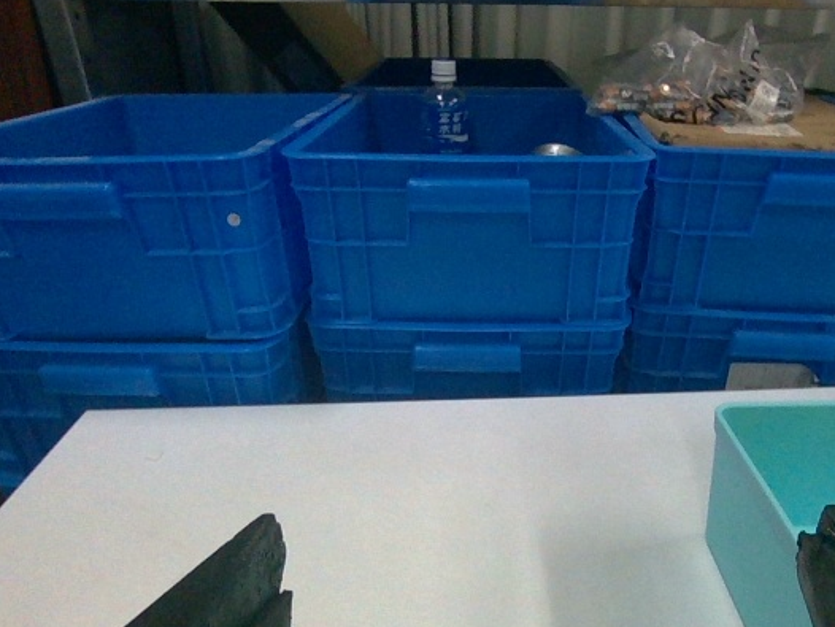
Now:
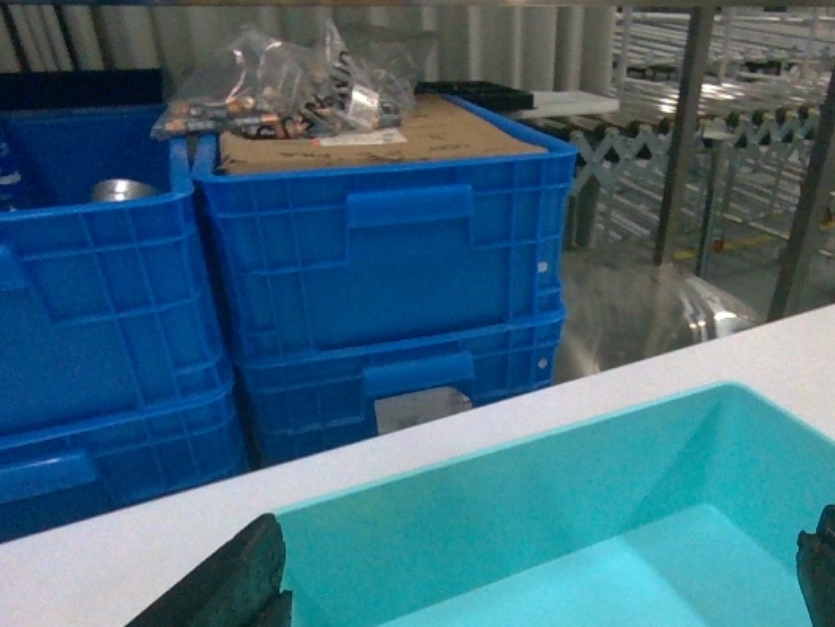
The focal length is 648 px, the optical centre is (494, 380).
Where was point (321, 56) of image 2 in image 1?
[732, 53]
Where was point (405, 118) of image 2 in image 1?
[796, 115]
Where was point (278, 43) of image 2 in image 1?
[702, 40]
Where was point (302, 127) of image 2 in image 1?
[708, 115]
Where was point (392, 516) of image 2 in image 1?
[820, 436]
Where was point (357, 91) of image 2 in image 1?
[762, 86]
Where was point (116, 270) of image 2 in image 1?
[587, 209]
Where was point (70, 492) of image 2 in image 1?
[497, 378]
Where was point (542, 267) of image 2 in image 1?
out of view
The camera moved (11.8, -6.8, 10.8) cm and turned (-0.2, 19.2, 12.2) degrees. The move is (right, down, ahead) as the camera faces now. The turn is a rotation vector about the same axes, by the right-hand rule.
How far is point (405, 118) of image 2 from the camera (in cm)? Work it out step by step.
In image 1: (796, 115)
Lens distortion: small
Without the rotation = (796, 115) rotated by (0.2, -19.2, -12.2) degrees = (505, 101)
Disparity in x = 505 - 405 = 100 px
Pixels from centre = 505 - 494 = 11 px
Depth = (focal length · move right - pixels from centre · move ahead) / disparity = (648 · 11.8 - 11 · 10.8) / 100 = (7646.4 - 118.8) / 100 = 7527.6 / 100 = 75.3 cm
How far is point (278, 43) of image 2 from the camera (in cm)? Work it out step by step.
In image 1: (702, 40)
Lens distortion: small
Without the rotation = (702, 40) rotated by (0.2, -19.2, -12.2) degrees = (406, 35)
Disparity in x = 406 - 278 = 128 px
Pixels from centre = 406 - 494 = -88 px
Depth = (focal length · move right - pixels from centre · move ahead) / disparity = (648 · 11.8 - (-88) · 10.8) / 128 = (7646.4 - (-950.4)) / 128 = 8596.8 / 128 = 67.2 cm
